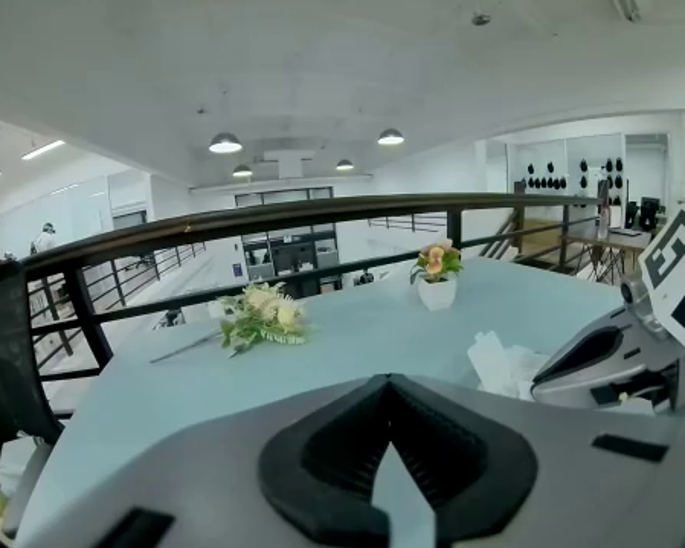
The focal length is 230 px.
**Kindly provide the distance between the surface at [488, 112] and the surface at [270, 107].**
Straight line: 3.94m.

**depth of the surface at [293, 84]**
Close to 3.22m.

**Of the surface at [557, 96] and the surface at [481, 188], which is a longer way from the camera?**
The surface at [481, 188] is further away.

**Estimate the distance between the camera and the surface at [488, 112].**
It's 2.69m away.

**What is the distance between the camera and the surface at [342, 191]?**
Its depth is about 6.81m.

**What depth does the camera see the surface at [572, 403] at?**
About 0.11m.

